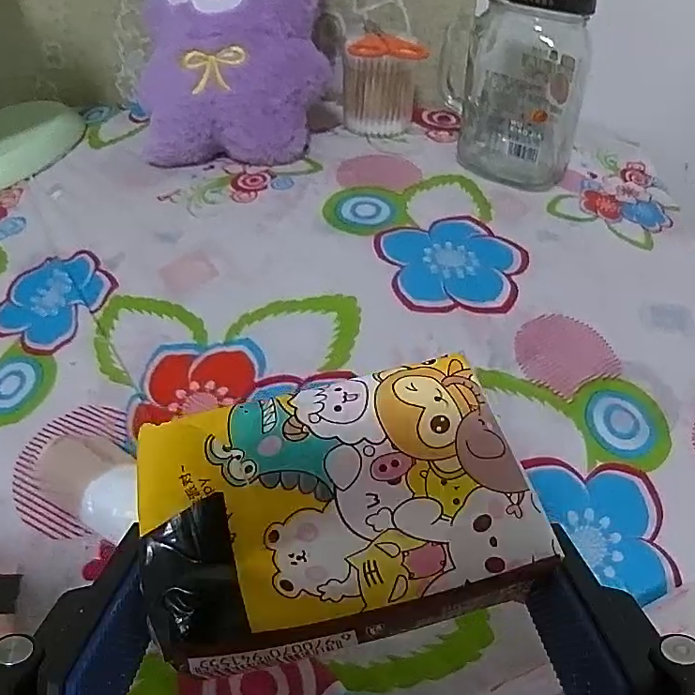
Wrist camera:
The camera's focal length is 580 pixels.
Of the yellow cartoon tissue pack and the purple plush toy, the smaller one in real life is the yellow cartoon tissue pack.
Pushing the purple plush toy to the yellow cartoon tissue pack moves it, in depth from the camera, closer
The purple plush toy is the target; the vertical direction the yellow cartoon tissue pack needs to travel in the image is up.
